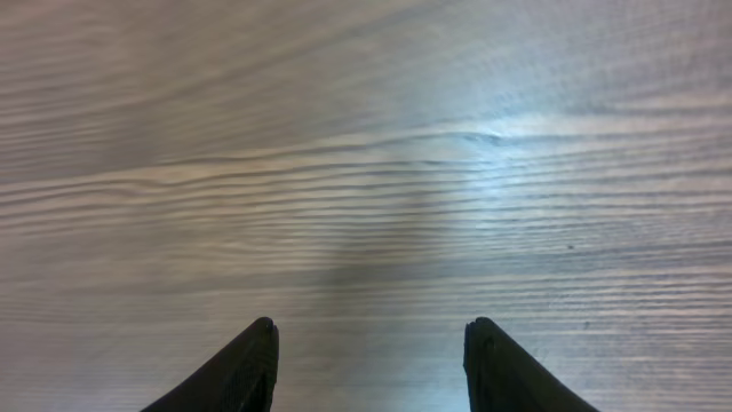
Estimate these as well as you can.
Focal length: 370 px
pixel [562, 188] depth value: 19.0 centimetres.
pixel [343, 212] camera depth: 20.9 centimetres.
proximity winner pixel [458, 161] vs pixel [53, 73]: Pixel [458, 161].
camera depth of pixel [591, 274]: 18.8 centimetres.
